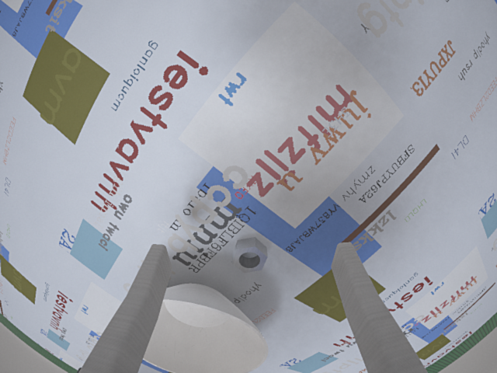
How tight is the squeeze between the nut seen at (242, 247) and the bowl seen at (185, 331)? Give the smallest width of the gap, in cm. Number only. 1.8
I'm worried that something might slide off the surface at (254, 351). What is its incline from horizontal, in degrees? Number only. 59
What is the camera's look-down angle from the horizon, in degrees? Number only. 67
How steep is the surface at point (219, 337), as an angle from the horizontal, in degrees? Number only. 52
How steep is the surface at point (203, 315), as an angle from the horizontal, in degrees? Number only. 0
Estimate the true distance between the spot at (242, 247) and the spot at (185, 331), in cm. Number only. 8.9
